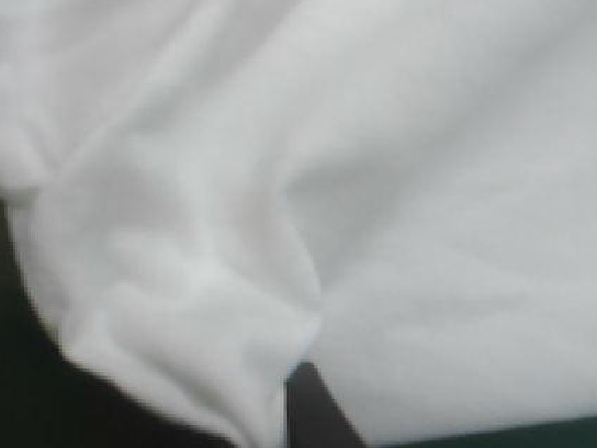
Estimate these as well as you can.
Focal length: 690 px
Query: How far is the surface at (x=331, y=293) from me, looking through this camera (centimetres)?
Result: It's roughly 12.9 cm from the lens.
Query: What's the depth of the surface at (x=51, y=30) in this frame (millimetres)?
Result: Maybe 104 mm.
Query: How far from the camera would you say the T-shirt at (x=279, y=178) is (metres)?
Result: Estimated at 0.116 m.
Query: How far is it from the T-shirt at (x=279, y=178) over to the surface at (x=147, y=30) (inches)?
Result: Straight line: 1.2 in.
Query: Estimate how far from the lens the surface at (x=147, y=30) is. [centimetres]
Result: The camera is 10.7 cm from the surface at (x=147, y=30).
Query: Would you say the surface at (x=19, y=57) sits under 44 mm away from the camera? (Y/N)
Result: N.
